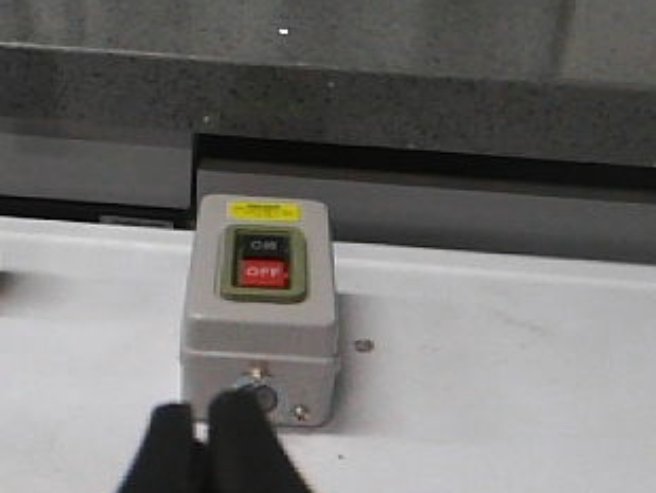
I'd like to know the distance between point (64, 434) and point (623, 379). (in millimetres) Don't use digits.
two hundred thirty-three millimetres
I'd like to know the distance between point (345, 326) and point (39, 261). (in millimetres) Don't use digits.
one hundred fifty millimetres
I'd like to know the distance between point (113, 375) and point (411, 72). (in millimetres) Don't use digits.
one hundred ninety-six millimetres
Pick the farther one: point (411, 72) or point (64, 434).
point (411, 72)
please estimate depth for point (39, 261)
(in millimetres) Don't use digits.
four hundred ninety-one millimetres
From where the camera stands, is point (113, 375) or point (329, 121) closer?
point (113, 375)
